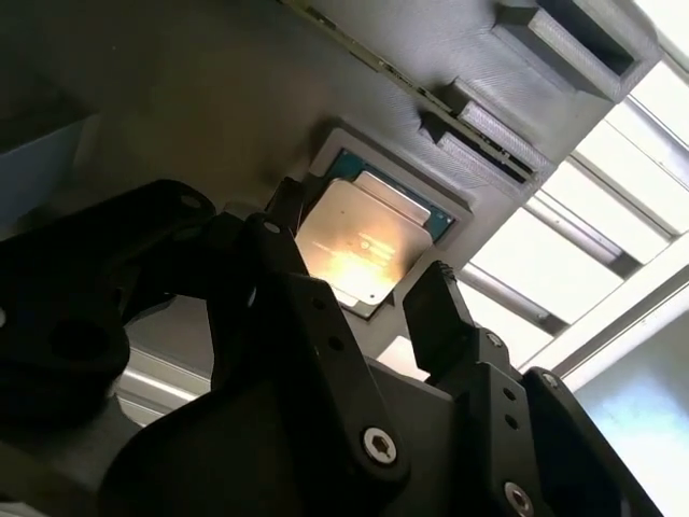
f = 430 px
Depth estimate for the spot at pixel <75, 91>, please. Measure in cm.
13.6 centimeters
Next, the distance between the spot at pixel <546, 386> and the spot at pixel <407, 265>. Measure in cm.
6.3 centimeters
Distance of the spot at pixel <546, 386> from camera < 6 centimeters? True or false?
false
